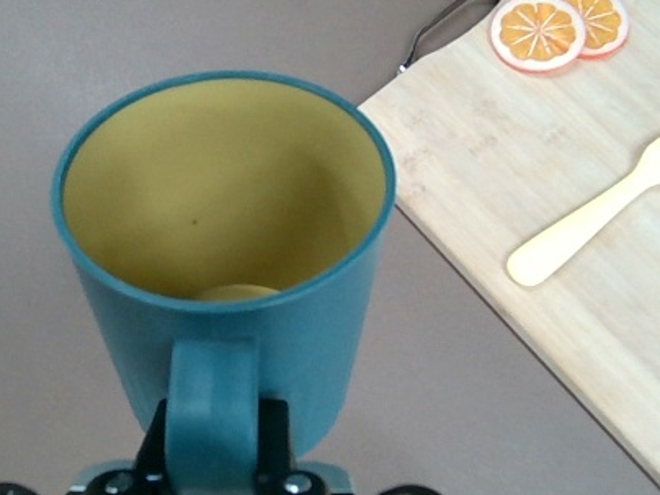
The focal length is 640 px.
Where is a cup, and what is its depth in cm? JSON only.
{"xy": [226, 198], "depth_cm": 19.9}
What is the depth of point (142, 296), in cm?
12.9
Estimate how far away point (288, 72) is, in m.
0.438
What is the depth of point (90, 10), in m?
0.463
